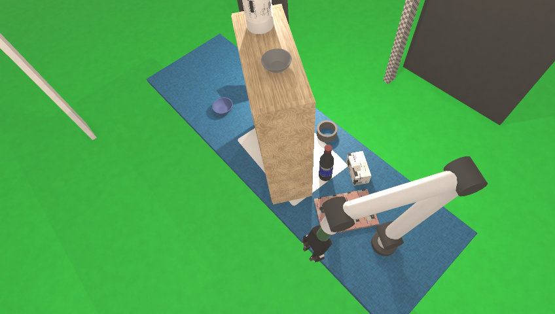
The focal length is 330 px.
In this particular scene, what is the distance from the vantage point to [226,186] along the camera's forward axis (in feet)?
7.888

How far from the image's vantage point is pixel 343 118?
8.650ft

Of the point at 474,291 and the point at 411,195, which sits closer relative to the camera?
the point at 411,195

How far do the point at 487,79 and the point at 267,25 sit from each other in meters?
1.996

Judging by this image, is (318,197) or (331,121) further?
(331,121)

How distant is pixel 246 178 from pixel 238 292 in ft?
2.955

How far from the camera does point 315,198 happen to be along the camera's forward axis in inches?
55.71

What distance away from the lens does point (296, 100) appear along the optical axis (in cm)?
90.9

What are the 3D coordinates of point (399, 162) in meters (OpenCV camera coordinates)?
(0.886, 0.040, 2.396)

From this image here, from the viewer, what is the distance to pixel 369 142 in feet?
8.202

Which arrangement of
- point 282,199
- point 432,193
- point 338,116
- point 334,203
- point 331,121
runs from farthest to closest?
point 338,116 → point 331,121 → point 282,199 → point 334,203 → point 432,193

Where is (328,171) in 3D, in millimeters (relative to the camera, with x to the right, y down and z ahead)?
(214, 62, 1393)

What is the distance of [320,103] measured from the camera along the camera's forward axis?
2729mm

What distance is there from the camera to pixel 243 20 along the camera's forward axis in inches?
43.40

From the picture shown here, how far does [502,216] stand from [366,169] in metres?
1.350

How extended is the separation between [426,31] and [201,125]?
186.8cm

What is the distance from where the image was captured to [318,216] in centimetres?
137.3
